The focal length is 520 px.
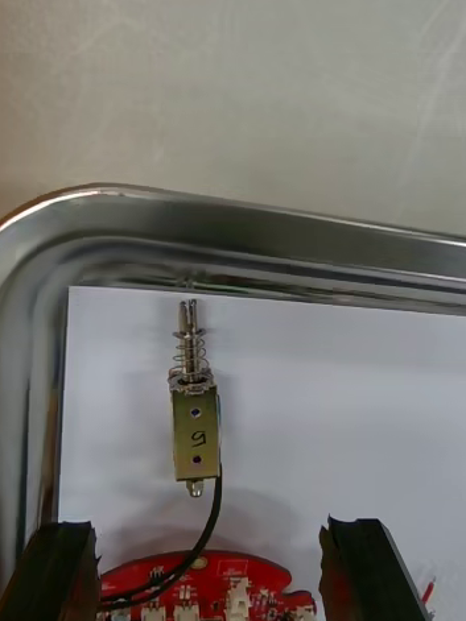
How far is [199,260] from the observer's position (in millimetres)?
141

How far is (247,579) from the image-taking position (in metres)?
0.17

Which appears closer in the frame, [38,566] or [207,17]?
[38,566]

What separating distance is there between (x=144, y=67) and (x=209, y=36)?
19 millimetres

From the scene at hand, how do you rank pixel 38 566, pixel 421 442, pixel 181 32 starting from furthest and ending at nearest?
pixel 421 442 > pixel 181 32 > pixel 38 566

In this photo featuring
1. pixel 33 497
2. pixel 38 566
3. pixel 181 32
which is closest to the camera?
pixel 38 566

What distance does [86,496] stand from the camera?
0.17 m

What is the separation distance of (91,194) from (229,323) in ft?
0.20

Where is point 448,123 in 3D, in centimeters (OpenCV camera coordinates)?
(6.4, -5.6, 15.4)

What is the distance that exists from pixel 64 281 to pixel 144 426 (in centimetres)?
5.4

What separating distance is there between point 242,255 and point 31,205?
0.163ft

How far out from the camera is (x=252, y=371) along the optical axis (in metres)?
0.17

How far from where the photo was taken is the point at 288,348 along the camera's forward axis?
166mm

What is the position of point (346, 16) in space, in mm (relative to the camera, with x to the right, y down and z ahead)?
(31, -81, 140)

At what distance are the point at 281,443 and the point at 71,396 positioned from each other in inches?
2.78

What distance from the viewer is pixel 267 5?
135mm

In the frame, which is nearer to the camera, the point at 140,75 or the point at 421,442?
the point at 140,75

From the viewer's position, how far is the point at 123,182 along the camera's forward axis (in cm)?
14.3

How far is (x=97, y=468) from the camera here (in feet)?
0.55

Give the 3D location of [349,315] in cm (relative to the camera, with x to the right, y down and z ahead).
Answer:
(3.7, 0.2, 16.6)

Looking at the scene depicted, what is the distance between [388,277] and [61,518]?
0.13 meters

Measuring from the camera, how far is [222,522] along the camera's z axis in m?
0.18
